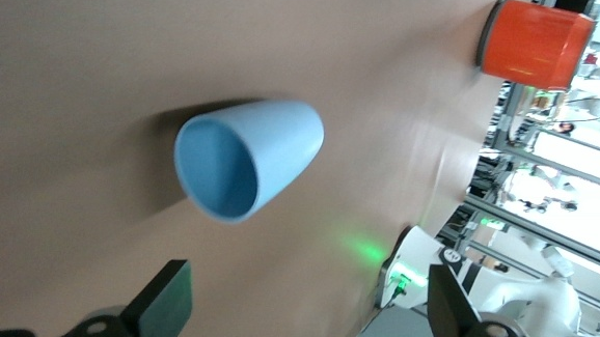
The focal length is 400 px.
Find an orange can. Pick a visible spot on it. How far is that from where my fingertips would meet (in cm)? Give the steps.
Where the fingertips would meet: at (310, 286), depth ≈ 16.4 cm
Orange can: at (534, 44), depth ≈ 82.4 cm
Ahead = object depth - fingertip depth = 82.4 - 16.4 = 66.0 cm
Right of the fingertips ≈ 42.0 cm
Down from the fingertips ≈ -24.8 cm
Straight-line distance = √(ahead² + right² + down²) = √(66.0² + 42.0² + (-24.8)²) = 82.1 cm
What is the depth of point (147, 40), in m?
0.24
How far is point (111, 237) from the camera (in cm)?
27.2
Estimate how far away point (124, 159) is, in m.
0.26
